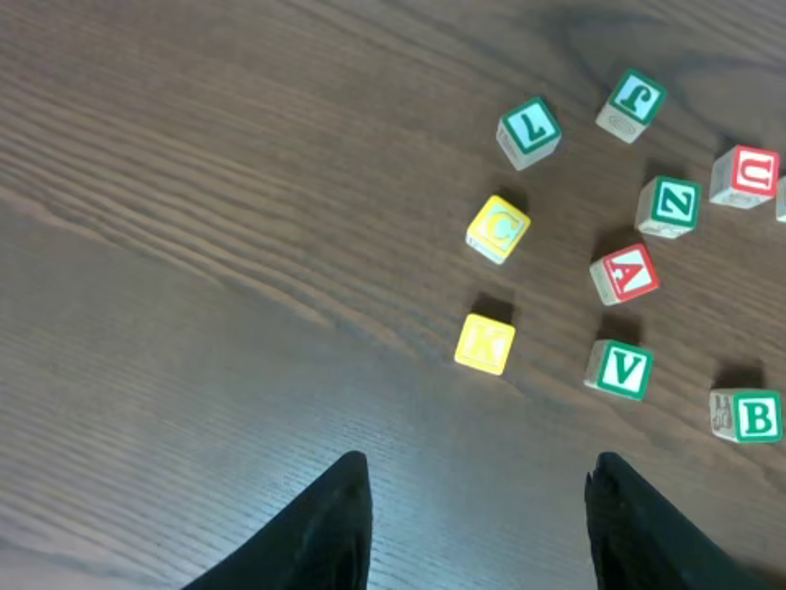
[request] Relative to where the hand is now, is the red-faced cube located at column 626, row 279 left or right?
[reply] right
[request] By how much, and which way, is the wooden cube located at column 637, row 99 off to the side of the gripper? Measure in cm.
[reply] right 10.4cm
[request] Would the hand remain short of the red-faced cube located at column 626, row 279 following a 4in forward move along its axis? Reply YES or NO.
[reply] YES
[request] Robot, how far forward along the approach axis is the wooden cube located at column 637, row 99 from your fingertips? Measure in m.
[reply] 0.292m
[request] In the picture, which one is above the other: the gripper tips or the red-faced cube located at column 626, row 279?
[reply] the red-faced cube located at column 626, row 279
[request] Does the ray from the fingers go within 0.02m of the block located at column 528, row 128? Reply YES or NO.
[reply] NO
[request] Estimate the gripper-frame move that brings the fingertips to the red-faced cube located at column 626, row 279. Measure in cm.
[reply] right 9.3cm; down 6.3cm; forward 22.9cm
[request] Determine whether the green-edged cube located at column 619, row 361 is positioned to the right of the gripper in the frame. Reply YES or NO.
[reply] YES
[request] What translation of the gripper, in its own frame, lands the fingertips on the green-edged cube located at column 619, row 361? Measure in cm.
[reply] right 8.8cm; down 10.6cm; forward 20.2cm
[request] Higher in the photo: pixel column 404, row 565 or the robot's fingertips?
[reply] the robot's fingertips
